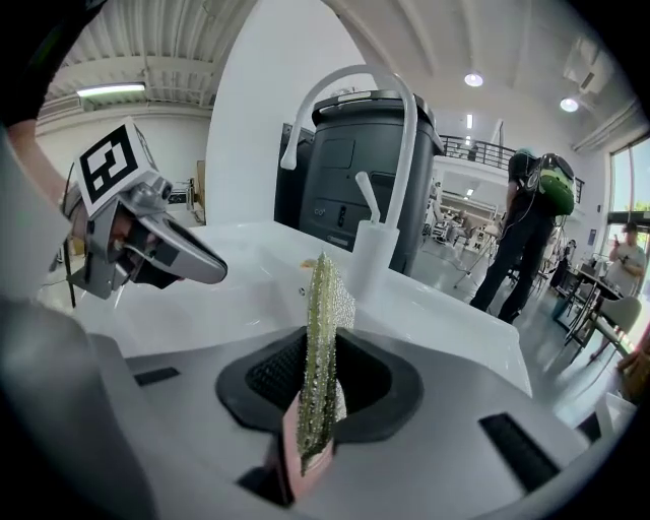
Q1. Check whether the distance from the camera to pixel (333, 289) is below 8 centimetres.
A1. Nope.

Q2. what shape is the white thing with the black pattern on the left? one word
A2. cube

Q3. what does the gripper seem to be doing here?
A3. it seems to be holding a sparkly sponge-like pad over a sink, maybe to clean it.

Q4. How far away does the scrubber at (320, 326) sit from the point where this was shot? Answer in centimetres.
A4. 8.8 centimetres.

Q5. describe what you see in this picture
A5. a gripper holds a shiny greenish pad over a white sink with a white faucet, with another gripper on the left and people standing and sitting in a big bright room behind.

Q6. How far into the scene is pixel (201, 136), counting from the camera? Answer in centimetres.
A6. 202.6 centimetres.

Q7. Need depth of pixel (294, 359) from the camera. Answer in centimetres.
A7. 7.7 centimetres.

